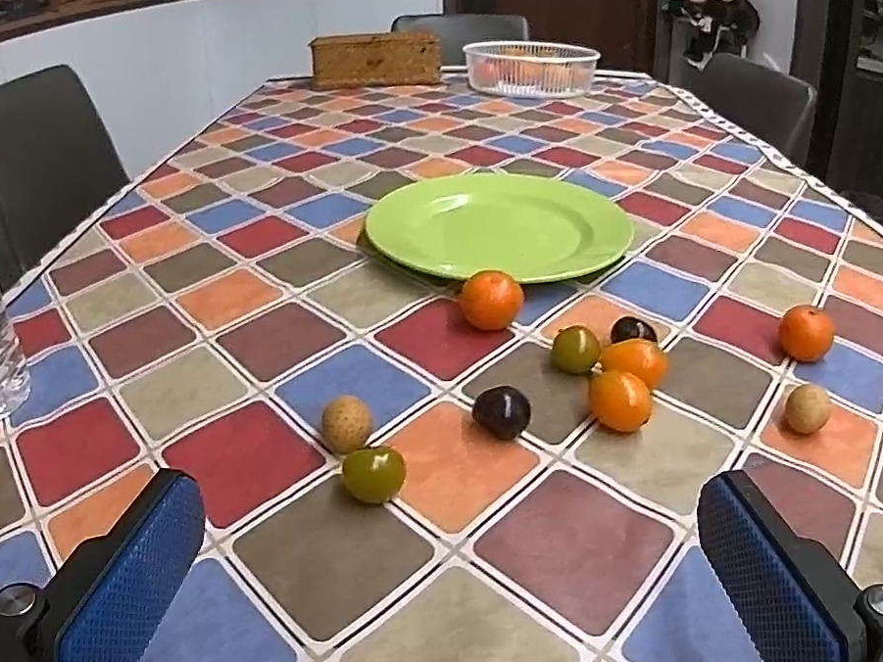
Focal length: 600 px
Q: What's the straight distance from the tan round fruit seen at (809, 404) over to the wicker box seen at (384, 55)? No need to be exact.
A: It comes to 41 inches.
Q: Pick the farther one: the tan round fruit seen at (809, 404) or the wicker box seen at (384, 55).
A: The wicker box is the more distant one.
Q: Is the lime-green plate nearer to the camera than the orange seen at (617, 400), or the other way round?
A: I'd say the orange.
